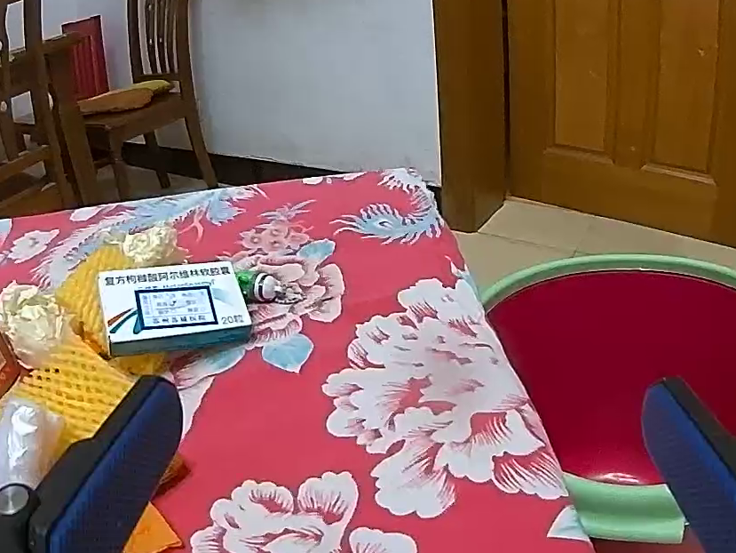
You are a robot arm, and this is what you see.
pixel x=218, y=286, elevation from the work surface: 0.033 m
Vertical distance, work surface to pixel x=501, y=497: 0.000 m
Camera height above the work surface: 0.204 m
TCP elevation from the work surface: 0.114 m
